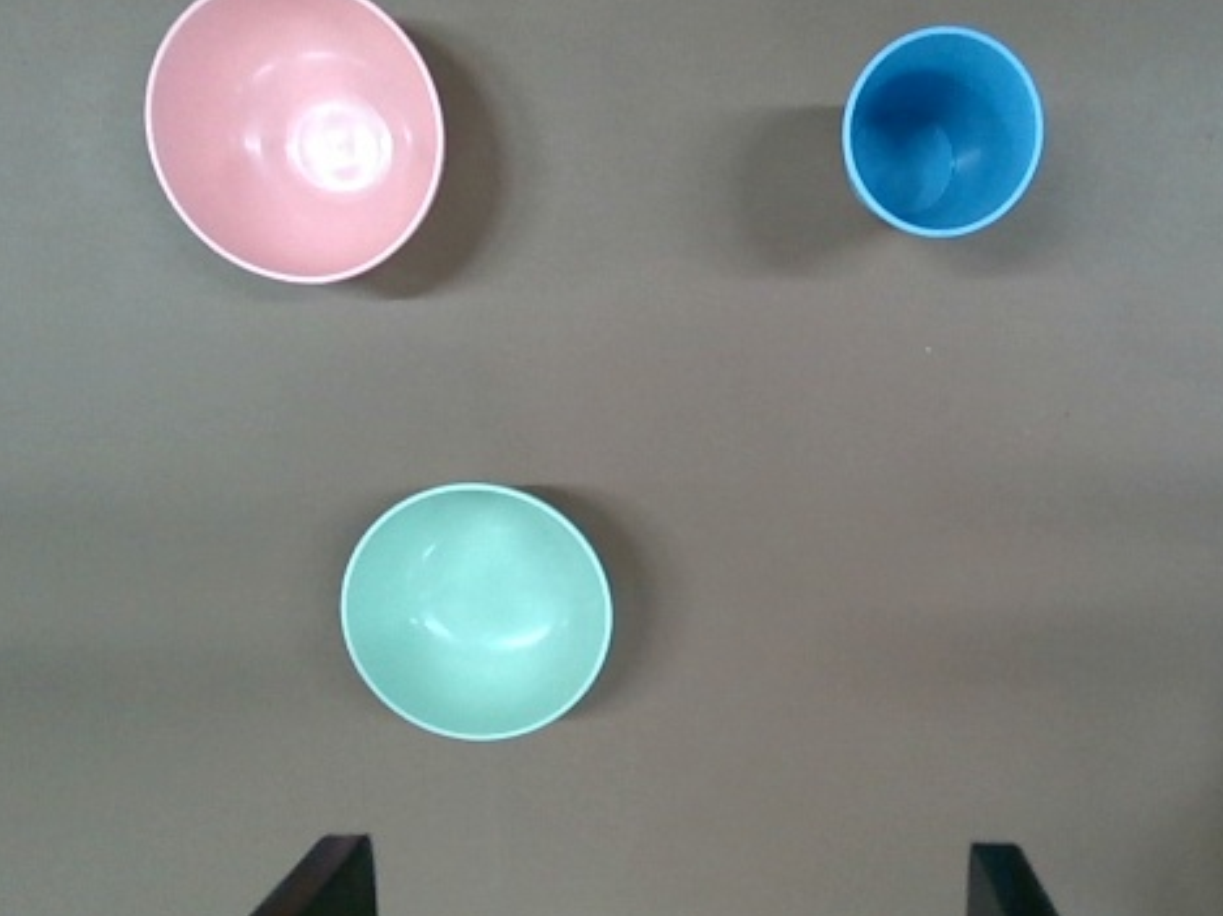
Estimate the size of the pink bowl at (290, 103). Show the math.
Real size ≈ 13.5 cm
Edges: (192, 229), (395, 26)
Size in the image = √((395 − 192)² + (229 − 26)²) = 287 px
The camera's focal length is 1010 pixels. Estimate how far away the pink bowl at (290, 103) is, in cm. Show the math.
Depth = focal length × real size ÷ size in the image = 1010 × 13.5 ÷ 287 = 47.5 cm
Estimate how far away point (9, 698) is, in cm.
56.4
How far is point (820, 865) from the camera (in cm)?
59.7
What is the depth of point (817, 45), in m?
0.501
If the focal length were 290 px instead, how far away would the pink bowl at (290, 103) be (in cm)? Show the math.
Depth = focal length × real size ÷ size in the image = 290 × 13.5 ÷ 287 = 13.6 cm
